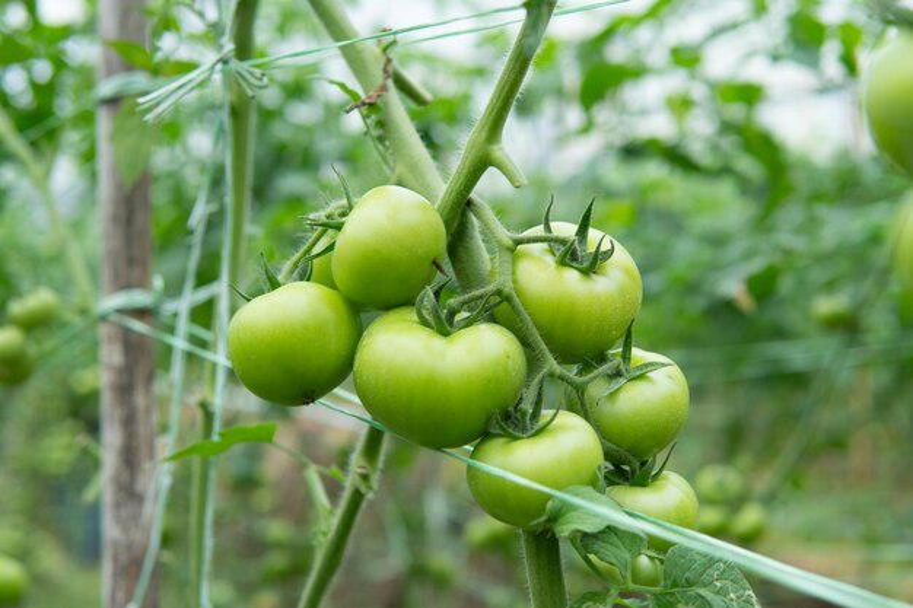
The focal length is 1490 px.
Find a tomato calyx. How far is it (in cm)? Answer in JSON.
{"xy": [452, 312], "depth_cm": 58.0}
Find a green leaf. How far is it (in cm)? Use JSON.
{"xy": [228, 441], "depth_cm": 70.6}
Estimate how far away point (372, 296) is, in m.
0.597
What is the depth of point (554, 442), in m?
0.562
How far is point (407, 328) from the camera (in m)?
0.576
